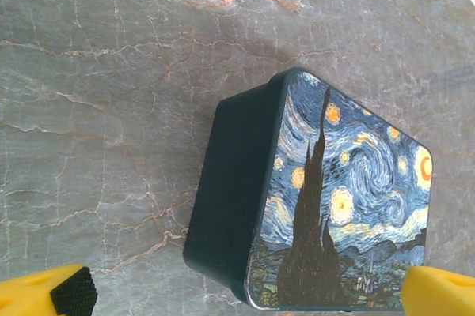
### Which side of the fingers is the painted box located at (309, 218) on, and how far over, in cm?
right 3.4cm

